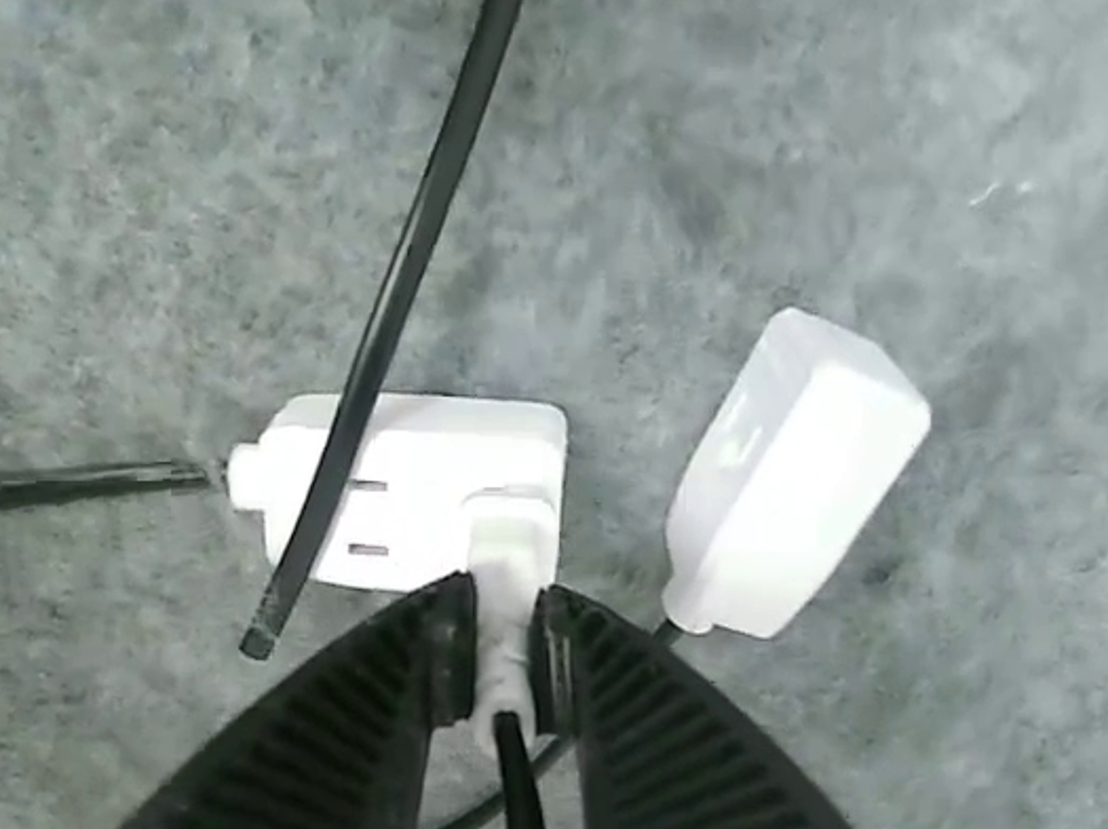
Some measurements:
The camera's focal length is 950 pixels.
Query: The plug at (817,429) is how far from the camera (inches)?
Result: It's 5.7 inches away.
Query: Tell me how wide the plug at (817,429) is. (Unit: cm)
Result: I'd estimate 3.1 centimeters.
